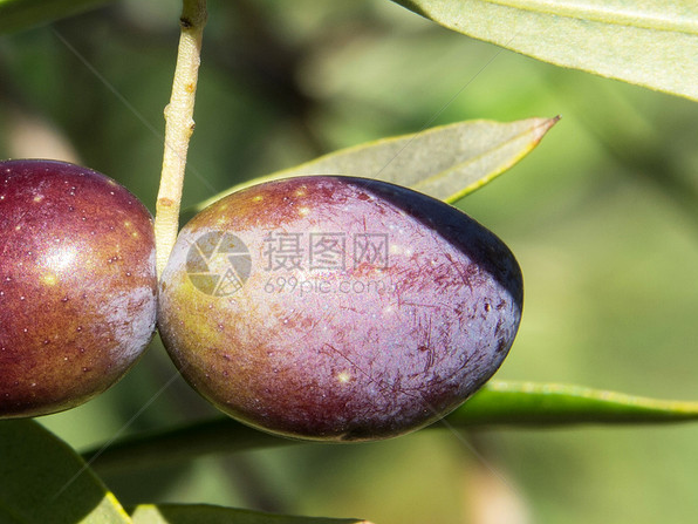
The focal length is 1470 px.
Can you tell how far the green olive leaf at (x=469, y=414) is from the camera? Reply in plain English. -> 10.7 centimeters from the camera.
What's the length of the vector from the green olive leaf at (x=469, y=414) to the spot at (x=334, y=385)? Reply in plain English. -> Somewhere around 2.1 centimeters.
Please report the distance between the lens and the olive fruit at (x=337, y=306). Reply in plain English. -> Maybe 8.9 centimeters.
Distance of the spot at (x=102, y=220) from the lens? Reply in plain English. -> The depth is 9.2 centimeters.
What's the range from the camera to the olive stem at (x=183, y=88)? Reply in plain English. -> Somewhere near 9.0 centimeters.
